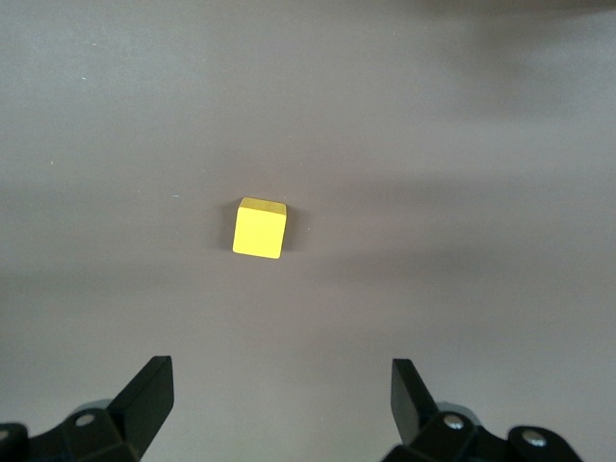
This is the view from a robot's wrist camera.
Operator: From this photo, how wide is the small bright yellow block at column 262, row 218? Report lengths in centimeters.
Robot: Just about 4.7 cm.
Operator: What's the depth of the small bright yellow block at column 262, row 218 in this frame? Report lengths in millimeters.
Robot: Its depth is about 376 mm.
